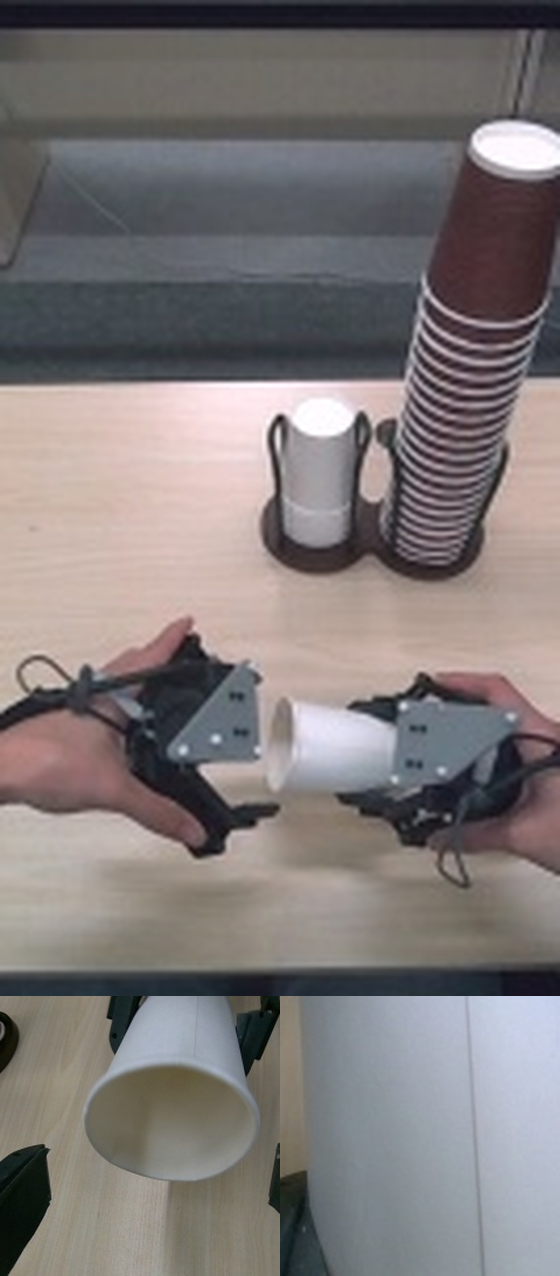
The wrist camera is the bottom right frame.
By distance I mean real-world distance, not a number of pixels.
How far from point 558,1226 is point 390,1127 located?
0.096ft

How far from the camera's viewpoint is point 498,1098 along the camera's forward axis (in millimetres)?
70

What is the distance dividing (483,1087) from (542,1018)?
0.016 meters

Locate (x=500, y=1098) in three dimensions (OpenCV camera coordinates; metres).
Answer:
(0.012, -0.006, 0.070)

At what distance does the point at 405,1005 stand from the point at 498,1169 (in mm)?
28

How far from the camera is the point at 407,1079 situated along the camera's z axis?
7.0 cm

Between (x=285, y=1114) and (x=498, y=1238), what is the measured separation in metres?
0.127

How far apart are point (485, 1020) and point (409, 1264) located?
0.038 m

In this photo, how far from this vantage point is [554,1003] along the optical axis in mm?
76

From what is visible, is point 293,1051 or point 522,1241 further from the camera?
point 293,1051

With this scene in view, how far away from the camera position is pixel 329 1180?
7.5 centimetres

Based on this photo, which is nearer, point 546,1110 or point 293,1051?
point 546,1110

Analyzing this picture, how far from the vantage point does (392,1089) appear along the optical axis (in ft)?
0.230

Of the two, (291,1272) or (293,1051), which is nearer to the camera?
(291,1272)

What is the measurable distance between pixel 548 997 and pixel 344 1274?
5.5 centimetres

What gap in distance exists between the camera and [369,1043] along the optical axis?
2.84 inches

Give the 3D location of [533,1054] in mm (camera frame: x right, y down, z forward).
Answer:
(18, -13, 73)

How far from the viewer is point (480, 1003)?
0.234 feet

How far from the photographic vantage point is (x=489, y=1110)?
6.9cm

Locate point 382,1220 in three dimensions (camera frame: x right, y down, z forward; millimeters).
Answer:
(-6, 13, 68)

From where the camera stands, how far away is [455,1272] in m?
0.065
